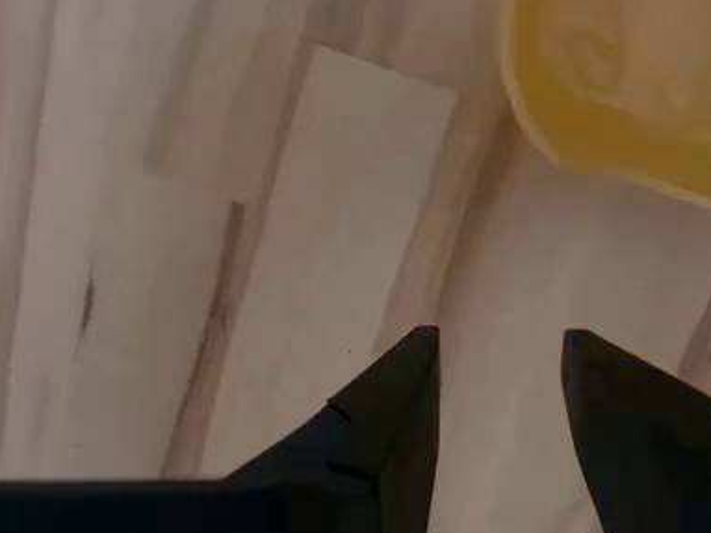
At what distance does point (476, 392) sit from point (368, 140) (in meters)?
0.087

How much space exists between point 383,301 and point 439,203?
0.036 meters

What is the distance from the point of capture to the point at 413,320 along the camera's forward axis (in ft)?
0.617

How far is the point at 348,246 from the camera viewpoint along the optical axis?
0.184 meters

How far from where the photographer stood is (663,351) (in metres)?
0.176

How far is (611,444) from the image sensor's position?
7.9cm

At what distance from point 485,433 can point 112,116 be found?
15.1cm

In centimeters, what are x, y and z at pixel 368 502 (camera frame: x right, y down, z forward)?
(0.1, 2.1, 5.4)

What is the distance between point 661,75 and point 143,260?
0.162 m

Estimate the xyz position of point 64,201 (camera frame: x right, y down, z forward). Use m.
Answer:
(-0.087, -0.020, 0.196)

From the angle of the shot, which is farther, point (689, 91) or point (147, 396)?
point (147, 396)

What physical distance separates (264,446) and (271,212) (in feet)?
0.271

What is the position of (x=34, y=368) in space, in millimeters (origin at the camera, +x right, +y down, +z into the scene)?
(-105, 34, 218)

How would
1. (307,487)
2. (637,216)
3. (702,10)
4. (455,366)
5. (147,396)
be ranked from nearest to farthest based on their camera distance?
(307,487), (702,10), (637,216), (455,366), (147,396)

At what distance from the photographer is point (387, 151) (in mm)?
173

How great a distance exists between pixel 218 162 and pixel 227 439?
0.310 ft

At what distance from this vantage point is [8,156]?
0.637ft

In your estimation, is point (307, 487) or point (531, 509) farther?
point (531, 509)

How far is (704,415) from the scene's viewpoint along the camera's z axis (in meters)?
0.066

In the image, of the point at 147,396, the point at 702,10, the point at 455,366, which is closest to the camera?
the point at 702,10

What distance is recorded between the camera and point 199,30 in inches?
6.75

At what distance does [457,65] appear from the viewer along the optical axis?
16.1 cm

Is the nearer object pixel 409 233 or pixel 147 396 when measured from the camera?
pixel 409 233
